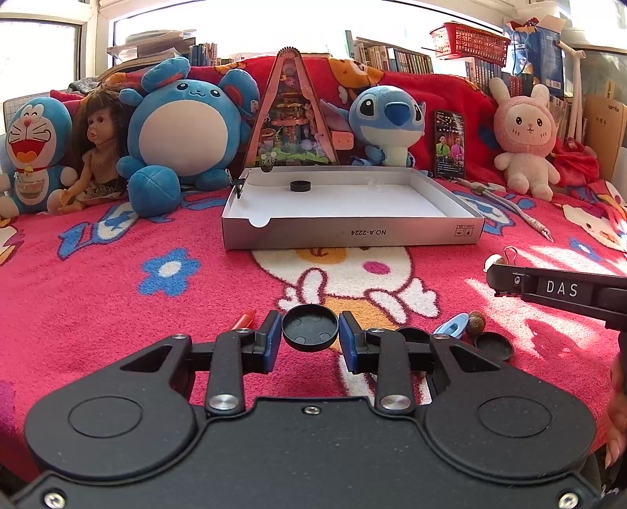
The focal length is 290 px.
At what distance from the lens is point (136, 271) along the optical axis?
25.2cm

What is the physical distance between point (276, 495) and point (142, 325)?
20.2 centimetres

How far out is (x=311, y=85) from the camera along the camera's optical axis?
1.404 ft

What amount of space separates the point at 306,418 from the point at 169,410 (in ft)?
0.100

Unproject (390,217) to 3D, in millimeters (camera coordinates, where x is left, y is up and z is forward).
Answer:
(-80, 30, 291)

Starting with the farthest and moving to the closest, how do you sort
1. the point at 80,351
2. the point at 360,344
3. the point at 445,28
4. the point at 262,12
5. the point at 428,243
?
the point at 262,12, the point at 445,28, the point at 428,243, the point at 80,351, the point at 360,344

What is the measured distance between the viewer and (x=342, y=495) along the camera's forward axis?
35mm

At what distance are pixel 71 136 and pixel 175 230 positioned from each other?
35.8cm

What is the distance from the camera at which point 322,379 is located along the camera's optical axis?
0.535ft

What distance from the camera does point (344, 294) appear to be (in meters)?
0.237

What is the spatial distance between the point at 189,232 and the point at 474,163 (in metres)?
0.618

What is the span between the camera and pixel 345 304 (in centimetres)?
22.6

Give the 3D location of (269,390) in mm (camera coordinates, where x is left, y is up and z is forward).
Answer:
(24, -83, 154)

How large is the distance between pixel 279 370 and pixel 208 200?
322mm

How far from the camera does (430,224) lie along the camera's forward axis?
11.83 inches

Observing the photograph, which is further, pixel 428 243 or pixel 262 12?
pixel 262 12

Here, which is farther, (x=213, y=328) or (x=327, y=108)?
(x=327, y=108)

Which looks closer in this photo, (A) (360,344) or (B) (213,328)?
(A) (360,344)

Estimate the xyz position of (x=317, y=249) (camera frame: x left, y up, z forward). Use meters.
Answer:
(-0.006, -0.003, 0.298)

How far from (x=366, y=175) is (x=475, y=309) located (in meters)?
0.330

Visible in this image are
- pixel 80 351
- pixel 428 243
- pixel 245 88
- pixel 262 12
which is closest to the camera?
pixel 80 351

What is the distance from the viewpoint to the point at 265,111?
451 mm

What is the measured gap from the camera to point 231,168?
1.683ft
